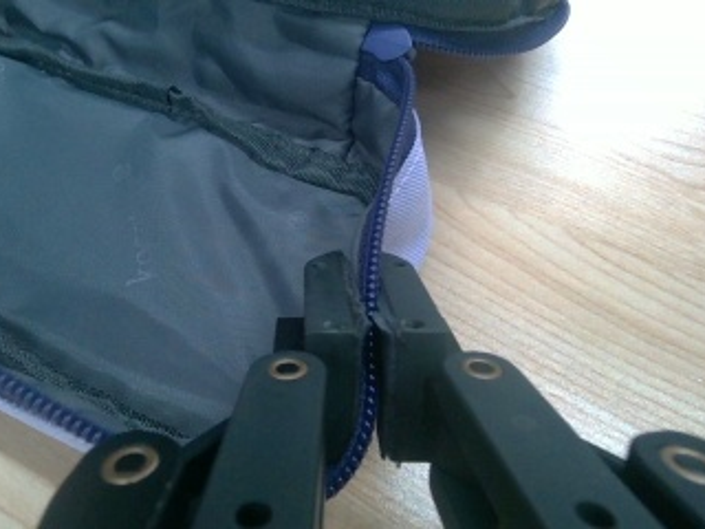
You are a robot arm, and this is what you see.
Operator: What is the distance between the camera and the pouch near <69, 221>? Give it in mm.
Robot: 125
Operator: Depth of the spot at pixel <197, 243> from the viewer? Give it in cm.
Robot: 11.9
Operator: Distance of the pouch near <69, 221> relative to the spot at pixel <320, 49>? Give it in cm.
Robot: 8.5
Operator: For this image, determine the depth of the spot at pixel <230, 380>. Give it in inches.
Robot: 3.7
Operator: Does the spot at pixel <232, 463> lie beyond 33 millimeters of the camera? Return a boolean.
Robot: true
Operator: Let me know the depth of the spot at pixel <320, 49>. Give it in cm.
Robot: 13.6
